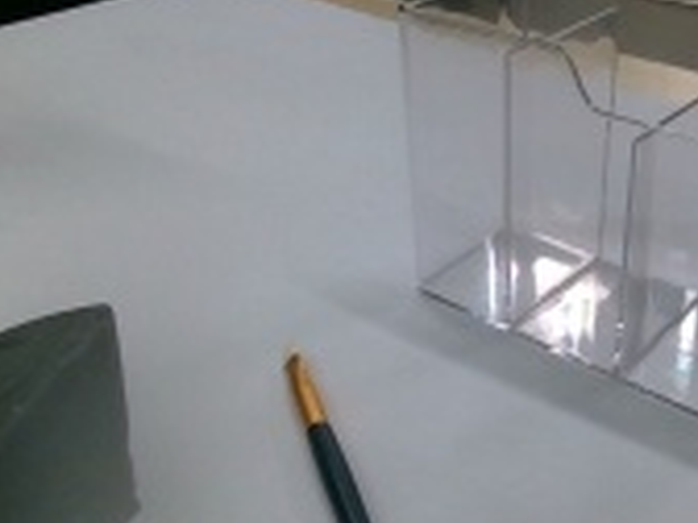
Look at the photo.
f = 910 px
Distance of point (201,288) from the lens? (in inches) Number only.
13.2
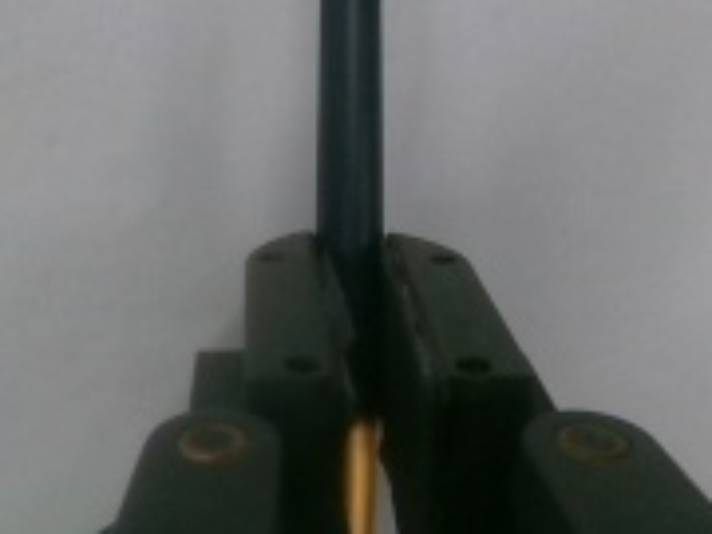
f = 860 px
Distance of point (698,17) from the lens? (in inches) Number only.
5.7
